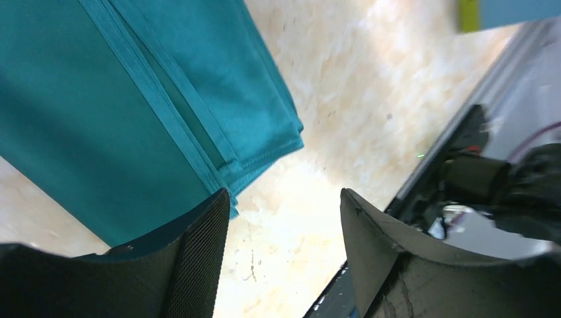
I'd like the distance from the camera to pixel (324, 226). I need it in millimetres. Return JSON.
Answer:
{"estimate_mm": 278}
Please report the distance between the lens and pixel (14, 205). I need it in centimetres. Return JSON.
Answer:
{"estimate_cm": 14.9}
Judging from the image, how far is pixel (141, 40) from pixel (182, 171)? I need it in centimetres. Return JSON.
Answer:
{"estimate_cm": 8.1}
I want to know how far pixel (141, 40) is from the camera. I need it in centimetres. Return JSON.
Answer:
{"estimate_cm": 16.1}
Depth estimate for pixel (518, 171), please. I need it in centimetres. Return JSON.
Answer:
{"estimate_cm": 27.7}
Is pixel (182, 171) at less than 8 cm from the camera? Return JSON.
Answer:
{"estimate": false}
